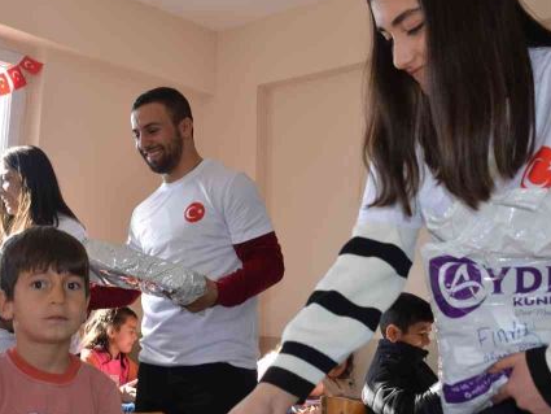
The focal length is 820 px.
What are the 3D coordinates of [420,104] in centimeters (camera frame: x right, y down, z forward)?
(23, -16, 133)

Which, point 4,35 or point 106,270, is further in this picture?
point 4,35

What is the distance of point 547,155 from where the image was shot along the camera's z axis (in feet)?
3.72

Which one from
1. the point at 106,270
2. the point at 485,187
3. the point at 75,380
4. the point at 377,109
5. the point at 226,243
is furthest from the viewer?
the point at 226,243

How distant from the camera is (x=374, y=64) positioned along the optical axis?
1388 mm

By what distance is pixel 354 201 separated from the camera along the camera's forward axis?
17.8ft

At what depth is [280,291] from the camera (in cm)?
573

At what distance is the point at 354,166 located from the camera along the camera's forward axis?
548 centimetres

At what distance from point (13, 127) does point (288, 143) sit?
6.35 ft

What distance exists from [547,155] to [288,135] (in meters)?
4.83

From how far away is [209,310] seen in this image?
95.7 inches

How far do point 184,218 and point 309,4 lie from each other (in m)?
3.60

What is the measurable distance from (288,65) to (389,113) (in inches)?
180

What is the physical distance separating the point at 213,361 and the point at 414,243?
123 cm

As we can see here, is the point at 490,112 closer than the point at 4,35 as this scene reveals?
Yes

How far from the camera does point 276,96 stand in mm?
6055

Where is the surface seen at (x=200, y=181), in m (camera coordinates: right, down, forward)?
(-0.24, -0.08, 2.63)

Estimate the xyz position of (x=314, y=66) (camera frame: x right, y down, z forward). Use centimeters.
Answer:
(26, -97, 569)

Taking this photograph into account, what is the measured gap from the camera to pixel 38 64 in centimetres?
523

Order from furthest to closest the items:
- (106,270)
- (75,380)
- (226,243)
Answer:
(226,243), (106,270), (75,380)

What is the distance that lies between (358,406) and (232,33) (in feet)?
12.7

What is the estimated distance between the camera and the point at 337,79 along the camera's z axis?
5.66 m

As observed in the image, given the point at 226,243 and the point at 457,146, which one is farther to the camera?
the point at 226,243
